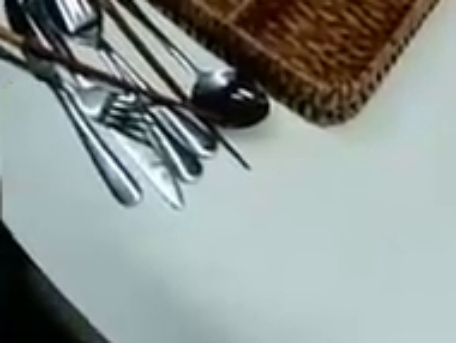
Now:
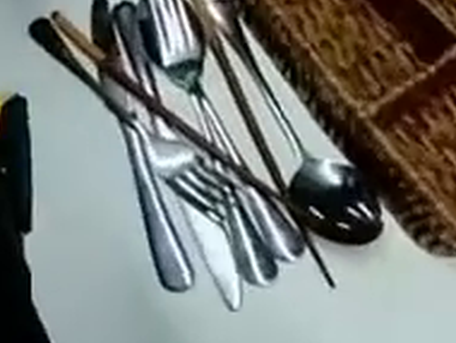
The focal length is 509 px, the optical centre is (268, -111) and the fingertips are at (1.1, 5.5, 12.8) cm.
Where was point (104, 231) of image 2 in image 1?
[63, 175]
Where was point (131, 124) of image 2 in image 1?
[61, 87]
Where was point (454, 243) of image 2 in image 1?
[334, 112]
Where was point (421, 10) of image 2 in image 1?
out of view
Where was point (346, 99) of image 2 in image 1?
[213, 15]
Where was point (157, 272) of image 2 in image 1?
[113, 194]
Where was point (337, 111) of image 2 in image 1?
[210, 27]
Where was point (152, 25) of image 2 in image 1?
[54, 3]
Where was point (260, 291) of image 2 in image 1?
[192, 187]
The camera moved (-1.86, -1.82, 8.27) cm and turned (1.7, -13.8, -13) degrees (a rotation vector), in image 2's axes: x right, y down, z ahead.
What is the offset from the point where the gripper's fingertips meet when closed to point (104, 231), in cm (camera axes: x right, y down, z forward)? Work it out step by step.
In image 1: (63, 175)
Lens distortion: too large to triangulate
Estimated depth ~ 21.5 cm
Right of the camera ~ -8.7 cm
Down from the camera ~ 18.3 cm
Offset = (right, down, depth) - fingertips = (-8.7, 18.3, 21.5) - (1.1, 5.5, 12.8) = (-9.8, 12.8, 8.7) cm
Is that point where the fingertips would close? no
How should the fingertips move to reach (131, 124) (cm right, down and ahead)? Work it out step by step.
In image 1: (61, 87)
Lens distortion: too large to triangulate
Estimated depth ~ 27.4 cm
Right of the camera ~ -8.2 cm
Down from the camera ~ 14.1 cm
Offset = (right, down, depth) - fingertips = (-8.2, 14.1, 27.4) - (1.1, 5.5, 12.8) = (-9.3, 8.6, 14.6) cm
Is that point where the fingertips would close? no
